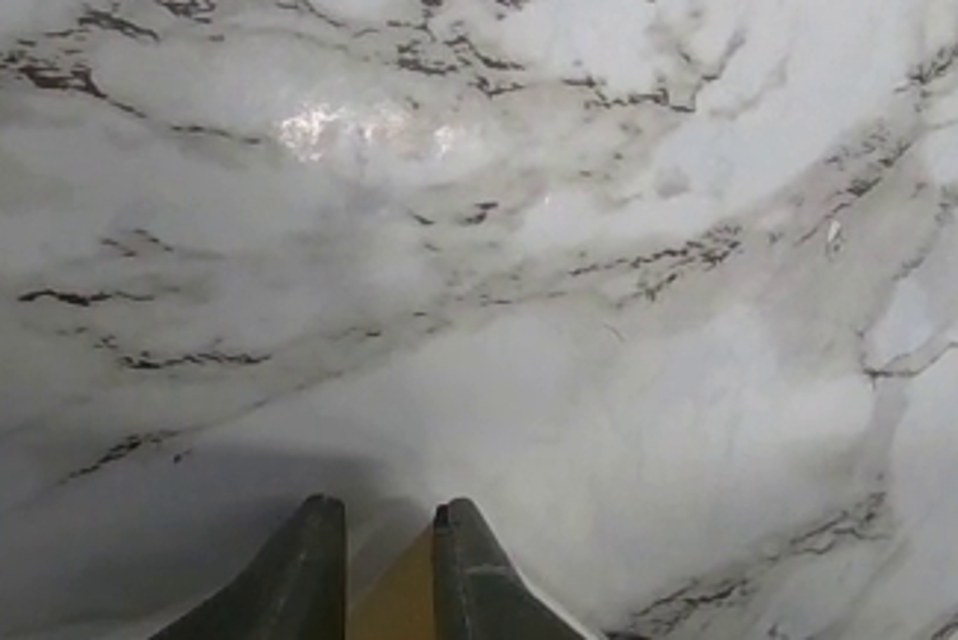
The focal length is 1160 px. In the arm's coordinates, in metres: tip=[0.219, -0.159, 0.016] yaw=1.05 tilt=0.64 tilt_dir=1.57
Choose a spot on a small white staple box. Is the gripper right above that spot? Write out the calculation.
Small white staple box: pixel (387, 638)
Where the gripper would land: (361, 497)
Offset right in the image ≈ -0.004 m
Offset up in the image ≈ -0.015 m
Image right, in the arm's axes = (cos(yaw), sin(yaw)) = (cos(1.05), sin(1.05)) = (0.498, 0.867)
Image up, in the arm's axes = (-sin(yaw), cos(yaw)) = (-0.867, 0.498)
Move = offset right × image right + offset up × image up = -0.004 × (0.498, 0.867) + (-0.015) × (-0.867, 0.498) = (0.011, -0.011) m
Target = tip + move = (0.219, -0.159) + (0.011, -0.011) = (0.230, -0.170) m
Length of the move = √(0.011² + (-0.011)²) = 0.016 m
Lined up (within 0.02 m)? 0.016 < 0.02, so yes
